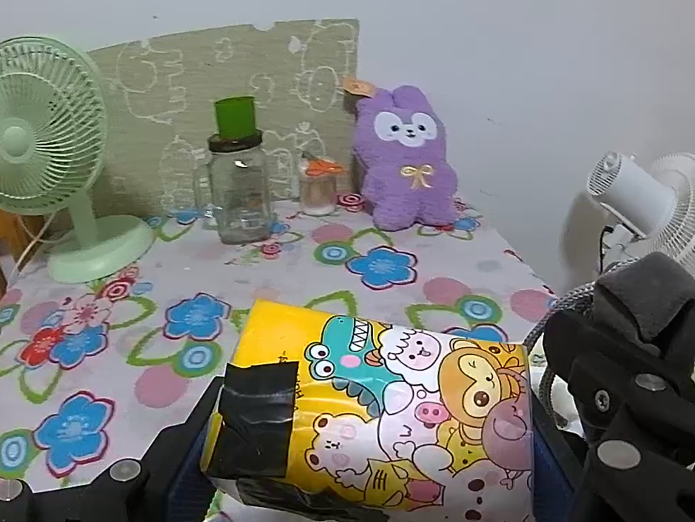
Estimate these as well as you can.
Would you say the purple bunny plush or the tissue pack is farther from the camera? Answer in a sentence.
For the purple bunny plush versus the tissue pack, the deeper object is the purple bunny plush.
Confirm or deny: the purple bunny plush is wider than 200 millimeters.
Nope
Does the jar or the tablecloth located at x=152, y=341 sit farther from the camera? Answer in a sentence.
Looking at the jar and the tablecloth, the one further back is the jar.
